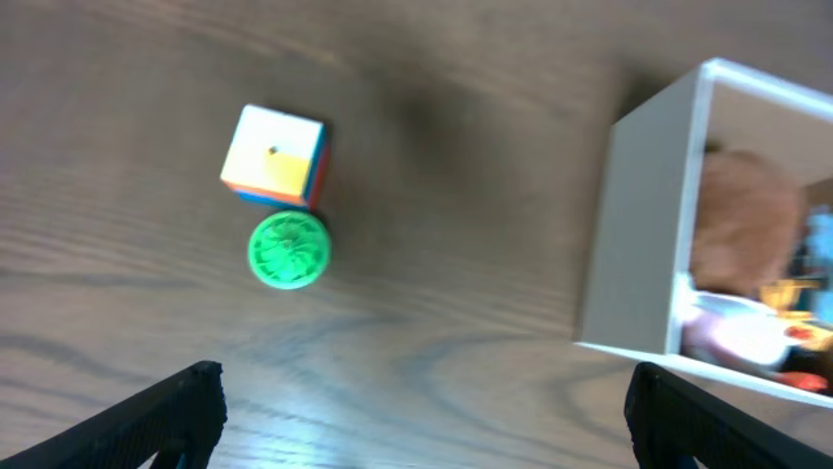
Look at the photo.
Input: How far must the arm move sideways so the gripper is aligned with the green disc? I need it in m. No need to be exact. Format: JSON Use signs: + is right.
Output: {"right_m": -0.08}
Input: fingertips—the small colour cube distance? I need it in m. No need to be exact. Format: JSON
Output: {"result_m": 0.20}
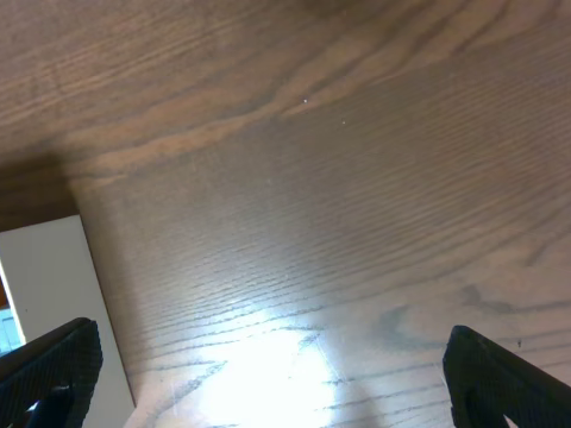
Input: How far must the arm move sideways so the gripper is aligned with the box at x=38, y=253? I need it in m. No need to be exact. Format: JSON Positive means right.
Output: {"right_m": -0.17}
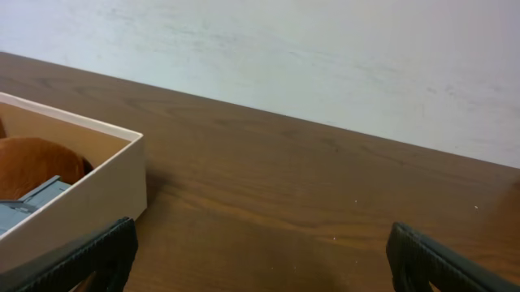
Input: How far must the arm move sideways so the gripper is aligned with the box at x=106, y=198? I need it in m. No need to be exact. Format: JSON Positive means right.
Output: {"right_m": -0.13}
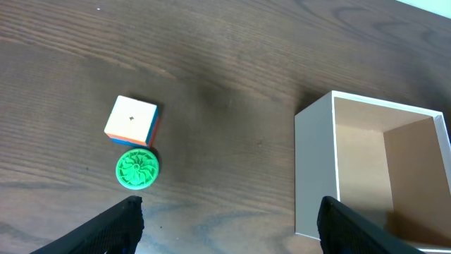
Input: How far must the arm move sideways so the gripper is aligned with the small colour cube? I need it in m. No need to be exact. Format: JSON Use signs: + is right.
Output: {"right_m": -0.12}
